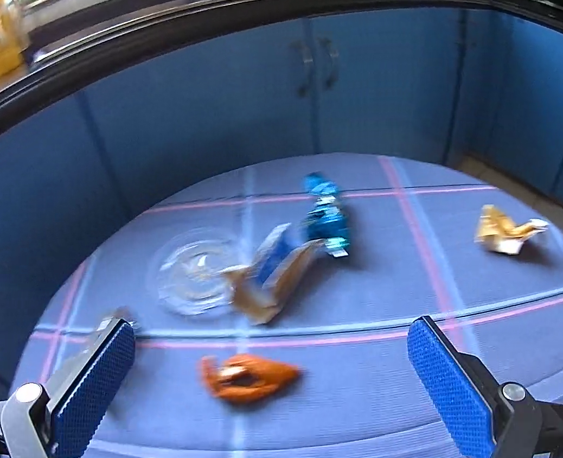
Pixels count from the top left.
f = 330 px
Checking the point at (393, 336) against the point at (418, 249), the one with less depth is the point at (393, 336).
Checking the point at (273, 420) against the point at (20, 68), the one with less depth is the point at (273, 420).
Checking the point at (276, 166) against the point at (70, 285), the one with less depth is the point at (70, 285).
